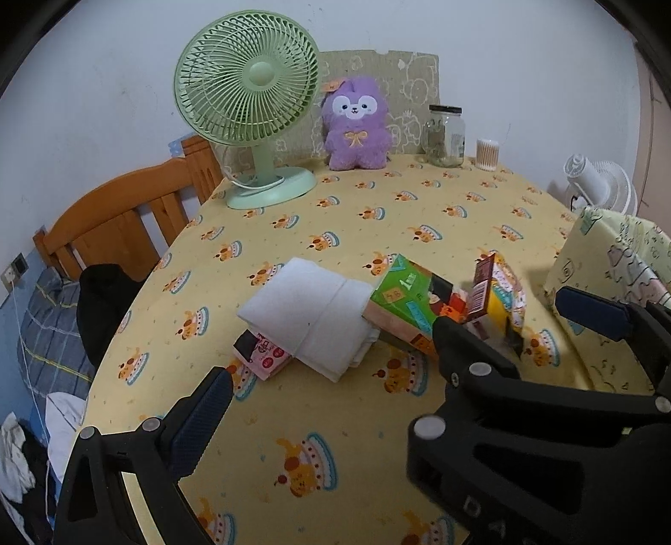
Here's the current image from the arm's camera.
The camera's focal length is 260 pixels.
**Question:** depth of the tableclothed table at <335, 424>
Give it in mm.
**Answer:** 136 millimetres or so.

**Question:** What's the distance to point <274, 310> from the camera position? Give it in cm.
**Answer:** 17.4 centimetres from the camera.

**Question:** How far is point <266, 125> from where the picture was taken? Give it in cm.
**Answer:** It's roughly 32.2 centimetres from the lens.

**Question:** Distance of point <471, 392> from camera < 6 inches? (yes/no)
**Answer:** yes

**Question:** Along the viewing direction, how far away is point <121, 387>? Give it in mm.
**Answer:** That's 158 millimetres.

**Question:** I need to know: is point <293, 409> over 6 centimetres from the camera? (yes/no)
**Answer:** yes

